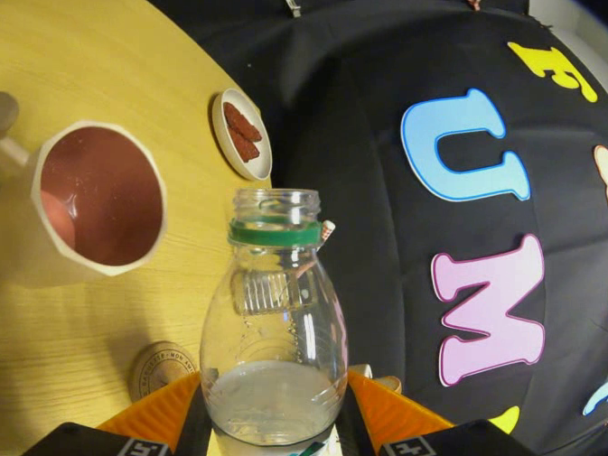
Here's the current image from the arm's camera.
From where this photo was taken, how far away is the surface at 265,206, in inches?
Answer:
3.6 inches.
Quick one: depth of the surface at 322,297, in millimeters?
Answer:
97 millimeters.
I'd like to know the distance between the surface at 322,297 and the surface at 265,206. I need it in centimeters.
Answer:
4.0 centimeters.
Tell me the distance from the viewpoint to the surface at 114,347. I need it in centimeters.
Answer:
18.0 centimeters.
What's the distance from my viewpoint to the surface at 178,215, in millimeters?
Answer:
328 millimeters.
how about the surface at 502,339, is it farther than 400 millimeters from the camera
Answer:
Yep.
